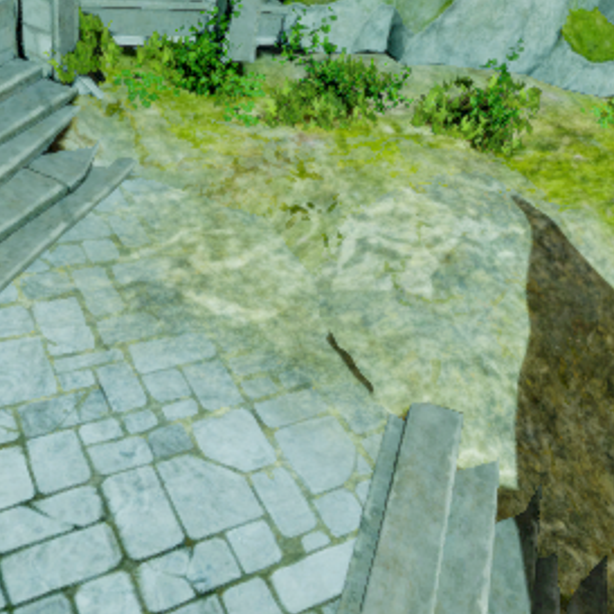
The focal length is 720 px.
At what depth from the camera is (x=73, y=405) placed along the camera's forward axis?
7.13 meters

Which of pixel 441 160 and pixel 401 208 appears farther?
pixel 441 160

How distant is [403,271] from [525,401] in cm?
224

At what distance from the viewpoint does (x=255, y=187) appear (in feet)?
34.4

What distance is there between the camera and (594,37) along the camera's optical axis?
44.2 ft

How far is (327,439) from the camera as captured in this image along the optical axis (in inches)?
292

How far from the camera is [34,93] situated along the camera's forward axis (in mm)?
10464

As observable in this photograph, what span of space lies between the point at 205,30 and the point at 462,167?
4.58 meters

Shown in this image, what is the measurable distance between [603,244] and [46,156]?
7917 mm

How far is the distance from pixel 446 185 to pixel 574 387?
3.50 m

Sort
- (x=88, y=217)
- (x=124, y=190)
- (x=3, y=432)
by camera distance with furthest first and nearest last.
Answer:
(x=124, y=190)
(x=88, y=217)
(x=3, y=432)

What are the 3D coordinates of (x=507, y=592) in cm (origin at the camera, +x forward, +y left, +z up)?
(679, -193, -273)

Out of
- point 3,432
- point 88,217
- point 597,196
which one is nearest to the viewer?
point 3,432

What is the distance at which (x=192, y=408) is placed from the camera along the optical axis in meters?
7.39

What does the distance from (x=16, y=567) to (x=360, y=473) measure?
125 inches

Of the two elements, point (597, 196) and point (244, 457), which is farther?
point (597, 196)

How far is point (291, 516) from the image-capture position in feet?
21.8

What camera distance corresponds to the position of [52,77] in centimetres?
1084

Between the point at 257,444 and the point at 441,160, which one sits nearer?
the point at 257,444

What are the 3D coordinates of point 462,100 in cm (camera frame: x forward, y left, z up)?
(1230, -270, 357)

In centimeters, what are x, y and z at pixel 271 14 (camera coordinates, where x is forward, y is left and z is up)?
(1283, 61, 518)

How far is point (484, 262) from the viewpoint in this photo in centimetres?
937

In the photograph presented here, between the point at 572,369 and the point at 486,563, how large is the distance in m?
3.22
